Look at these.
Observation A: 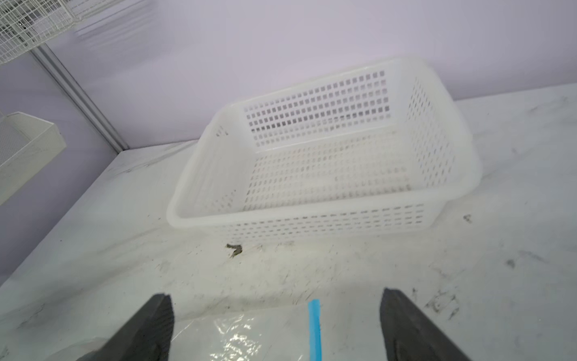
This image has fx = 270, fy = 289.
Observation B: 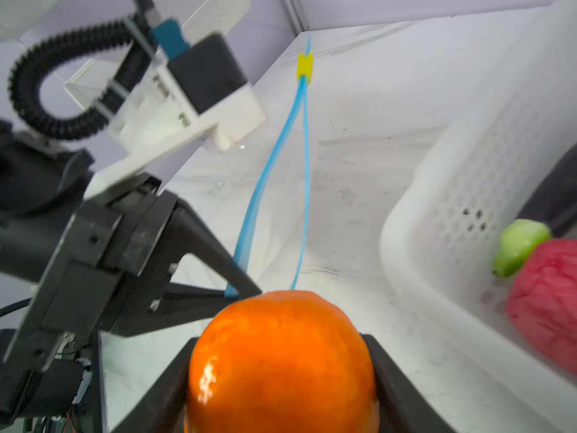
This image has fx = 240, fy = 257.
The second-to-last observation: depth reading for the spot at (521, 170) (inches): 13.7
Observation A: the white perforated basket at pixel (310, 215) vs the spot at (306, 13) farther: spot at (306, 13)
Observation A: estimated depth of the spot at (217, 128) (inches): 18.5
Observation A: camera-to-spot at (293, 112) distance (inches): 19.3
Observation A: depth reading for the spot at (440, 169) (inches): 12.1
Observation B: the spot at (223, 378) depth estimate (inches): 2.5
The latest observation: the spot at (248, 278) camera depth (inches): 6.1
